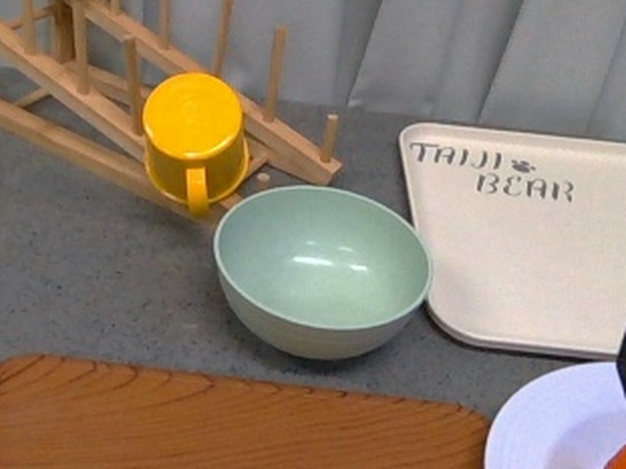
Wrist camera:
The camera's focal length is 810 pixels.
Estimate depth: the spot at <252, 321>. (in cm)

47.6 centimetres

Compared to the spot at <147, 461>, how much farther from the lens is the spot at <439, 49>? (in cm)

31.8 centimetres

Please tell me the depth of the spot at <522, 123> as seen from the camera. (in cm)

78.2 centimetres

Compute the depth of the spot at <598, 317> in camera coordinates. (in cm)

58.7 centimetres

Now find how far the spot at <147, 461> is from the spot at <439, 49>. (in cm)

47.3 centimetres

